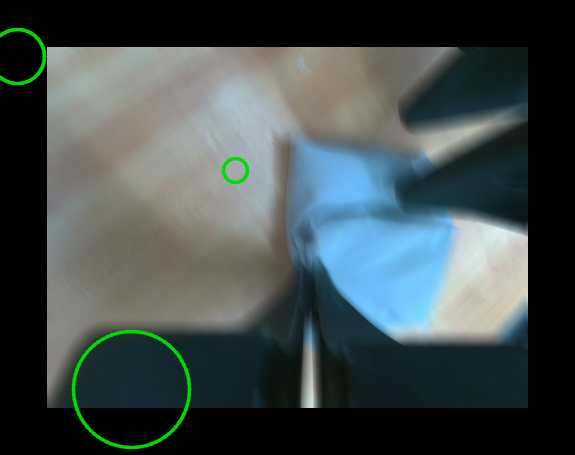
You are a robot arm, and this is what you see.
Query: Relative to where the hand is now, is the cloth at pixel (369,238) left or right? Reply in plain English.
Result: The cloth at pixel (369,238)? right.
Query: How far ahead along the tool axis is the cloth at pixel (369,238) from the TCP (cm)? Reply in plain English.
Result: 1.1 cm.
